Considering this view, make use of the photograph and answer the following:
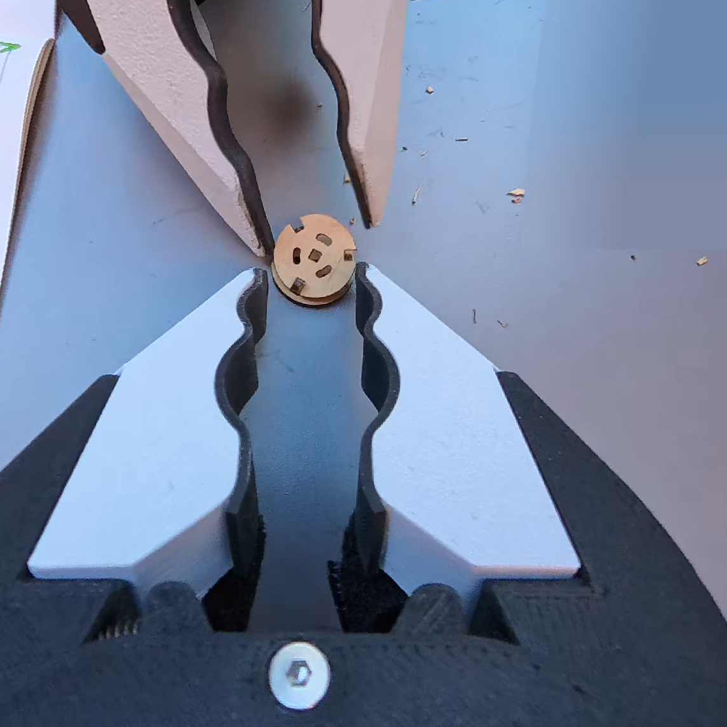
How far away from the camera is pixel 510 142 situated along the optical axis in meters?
0.181

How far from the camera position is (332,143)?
0.553 feet

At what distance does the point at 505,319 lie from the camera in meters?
0.166

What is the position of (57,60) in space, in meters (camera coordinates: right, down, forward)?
(-0.104, -0.103, 0.156)

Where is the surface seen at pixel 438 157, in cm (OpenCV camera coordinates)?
(2.5, -7.3, 17.4)

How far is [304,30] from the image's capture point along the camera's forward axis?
6.93 inches

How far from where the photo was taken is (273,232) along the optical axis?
0.517ft

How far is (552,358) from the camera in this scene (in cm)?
16.6

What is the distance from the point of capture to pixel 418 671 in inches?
2.13

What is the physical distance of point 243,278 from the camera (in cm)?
12.1

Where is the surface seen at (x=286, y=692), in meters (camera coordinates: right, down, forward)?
(-0.008, 0.033, 0.055)

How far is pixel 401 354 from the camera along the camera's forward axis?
10.0 cm
